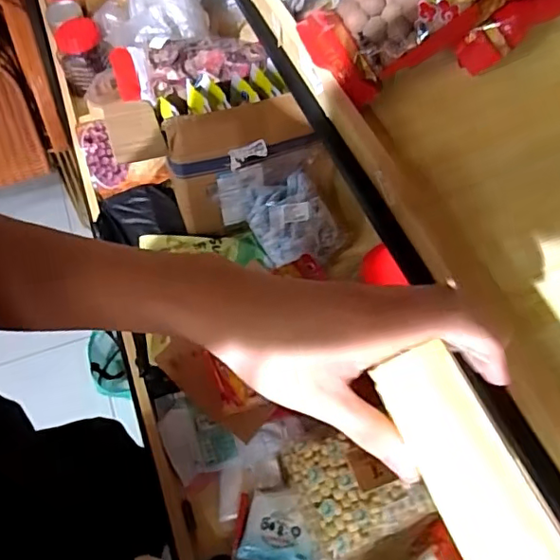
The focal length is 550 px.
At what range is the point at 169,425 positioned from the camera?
807mm

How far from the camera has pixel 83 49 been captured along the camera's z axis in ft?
3.628

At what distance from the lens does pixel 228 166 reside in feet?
2.692

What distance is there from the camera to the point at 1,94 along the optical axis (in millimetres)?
1437

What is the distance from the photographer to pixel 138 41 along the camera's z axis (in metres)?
1.025

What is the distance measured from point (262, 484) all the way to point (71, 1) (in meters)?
1.081

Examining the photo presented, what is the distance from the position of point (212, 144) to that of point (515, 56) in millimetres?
403

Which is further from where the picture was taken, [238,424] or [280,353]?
[238,424]

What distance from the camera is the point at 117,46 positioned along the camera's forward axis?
106.9 cm

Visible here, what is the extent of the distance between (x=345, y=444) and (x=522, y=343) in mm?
260

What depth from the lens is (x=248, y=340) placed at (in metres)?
0.297

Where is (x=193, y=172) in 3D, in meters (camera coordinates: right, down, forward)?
(-0.132, -0.164, 0.818)

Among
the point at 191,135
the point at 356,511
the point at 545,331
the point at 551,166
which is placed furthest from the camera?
the point at 191,135

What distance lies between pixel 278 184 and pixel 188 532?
518mm

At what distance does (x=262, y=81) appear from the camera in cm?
85.2

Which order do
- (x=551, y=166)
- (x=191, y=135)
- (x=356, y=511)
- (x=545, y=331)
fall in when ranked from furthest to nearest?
(x=191, y=135)
(x=356, y=511)
(x=551, y=166)
(x=545, y=331)

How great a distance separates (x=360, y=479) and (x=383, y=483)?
0.081 feet

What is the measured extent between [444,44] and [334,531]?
542 mm

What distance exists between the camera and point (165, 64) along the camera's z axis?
95.1 cm

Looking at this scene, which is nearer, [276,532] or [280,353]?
[280,353]

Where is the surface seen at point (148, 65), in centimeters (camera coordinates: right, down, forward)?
(-24.1, -39.0, 95.5)

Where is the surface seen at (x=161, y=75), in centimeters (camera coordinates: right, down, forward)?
(-21.2, -36.5, 93.9)

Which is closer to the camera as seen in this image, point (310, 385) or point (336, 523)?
point (310, 385)
